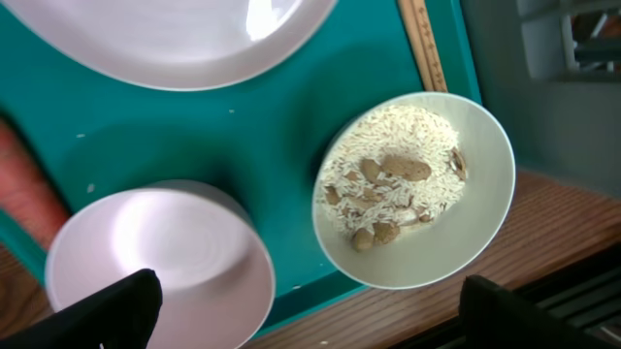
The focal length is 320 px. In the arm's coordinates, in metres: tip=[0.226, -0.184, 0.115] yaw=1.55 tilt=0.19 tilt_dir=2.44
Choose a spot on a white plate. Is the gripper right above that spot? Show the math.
White plate: at (178, 45)
Where the gripper would land: (287, 170)
Offset right in the picture ≈ -0.061 m
Offset up in the picture ≈ 0.077 m
Picture right, in the arm's axes = (cos(yaw), sin(yaw)) = (cos(1.55), sin(1.55)) = (0.021, 1.000)
Picture up, in the arm's axes = (-sin(yaw), cos(yaw)) = (-1.000, 0.021)
Move = offset right × picture right + offset up × picture up = -0.061 × (0.021, 1.000) + 0.077 × (-1.000, 0.021) = (-0.078, -0.059) m
New position = tip + move = (0.226, -0.184) + (-0.078, -0.059) = (0.148, -0.243) m
Distance to move = √((-0.078)² + (-0.059)²) = 0.098 m
Lined up (within 0.02 m)? 0.098 ≥ 0.02, so no
